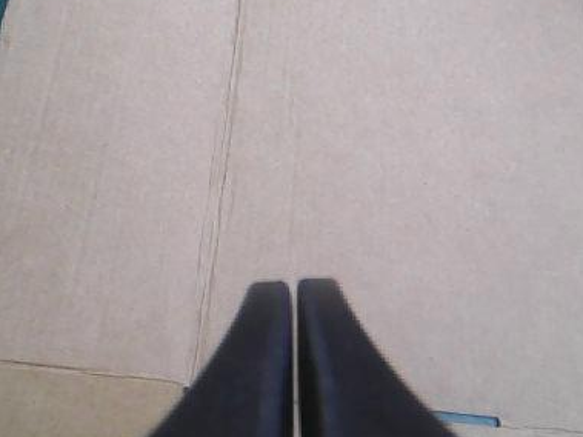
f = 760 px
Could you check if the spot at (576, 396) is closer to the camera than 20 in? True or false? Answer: True
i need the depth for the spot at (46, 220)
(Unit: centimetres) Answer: 30.0 cm
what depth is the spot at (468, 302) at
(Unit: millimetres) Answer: 319 mm
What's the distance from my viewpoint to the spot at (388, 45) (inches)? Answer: 14.2 in
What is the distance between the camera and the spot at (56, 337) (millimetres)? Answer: 285 mm
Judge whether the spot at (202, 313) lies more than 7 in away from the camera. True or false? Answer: True
